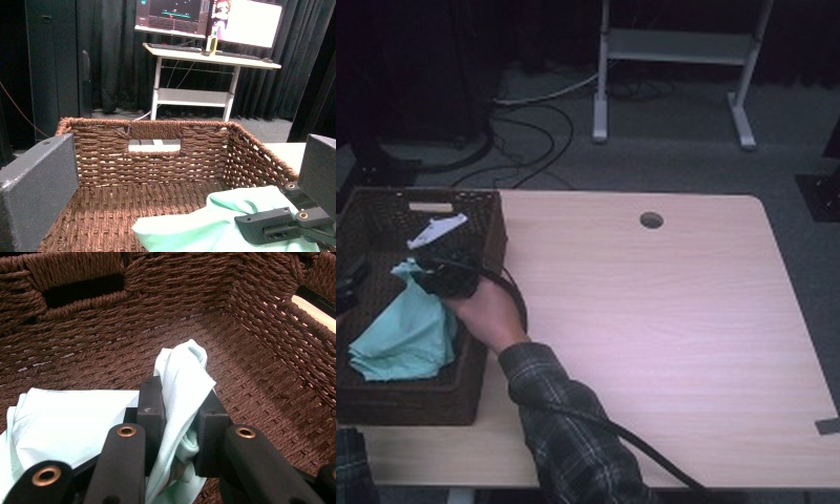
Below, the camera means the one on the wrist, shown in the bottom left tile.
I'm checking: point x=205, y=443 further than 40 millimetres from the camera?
yes
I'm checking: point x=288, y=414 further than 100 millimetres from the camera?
yes
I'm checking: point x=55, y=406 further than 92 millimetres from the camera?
yes
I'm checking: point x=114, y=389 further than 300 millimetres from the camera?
no
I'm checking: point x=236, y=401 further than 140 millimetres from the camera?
yes
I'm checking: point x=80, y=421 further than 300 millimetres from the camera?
no
